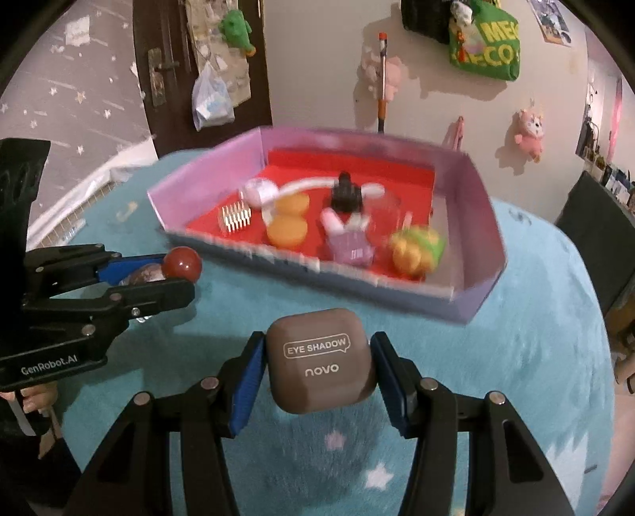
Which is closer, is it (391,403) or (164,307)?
(391,403)

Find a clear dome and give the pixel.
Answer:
(385,210)

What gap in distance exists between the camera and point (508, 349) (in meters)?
0.14

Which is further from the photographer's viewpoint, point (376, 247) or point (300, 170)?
point (300, 170)

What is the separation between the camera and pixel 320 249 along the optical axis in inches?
8.69

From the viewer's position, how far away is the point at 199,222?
0.854ft

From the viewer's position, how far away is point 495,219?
138mm

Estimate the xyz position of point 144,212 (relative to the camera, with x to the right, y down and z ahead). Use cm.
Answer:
(-28.0, -10.2, 31.1)

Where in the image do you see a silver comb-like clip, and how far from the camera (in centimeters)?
(235,217), 22.8 centimeters

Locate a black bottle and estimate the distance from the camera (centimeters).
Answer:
(344, 195), 25.2 centimeters

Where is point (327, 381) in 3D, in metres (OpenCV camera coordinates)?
(0.004, 0.042, 0.091)

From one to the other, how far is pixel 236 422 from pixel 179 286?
8.8 cm

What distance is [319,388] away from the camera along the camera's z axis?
90 mm

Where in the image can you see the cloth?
(516, 377)

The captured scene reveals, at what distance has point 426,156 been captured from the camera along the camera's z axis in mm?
269

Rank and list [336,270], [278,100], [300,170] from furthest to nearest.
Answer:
[278,100]
[300,170]
[336,270]

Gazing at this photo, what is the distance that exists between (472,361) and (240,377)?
0.498 ft

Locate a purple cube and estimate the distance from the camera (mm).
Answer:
(351, 246), 193 mm

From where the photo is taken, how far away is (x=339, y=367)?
0.307 feet

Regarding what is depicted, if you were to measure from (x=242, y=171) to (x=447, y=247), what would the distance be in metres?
0.29

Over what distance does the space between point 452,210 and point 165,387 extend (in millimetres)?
343

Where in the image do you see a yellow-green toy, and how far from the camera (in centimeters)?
(417, 248), 17.1 centimeters

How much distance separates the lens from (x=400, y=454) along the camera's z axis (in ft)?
0.35
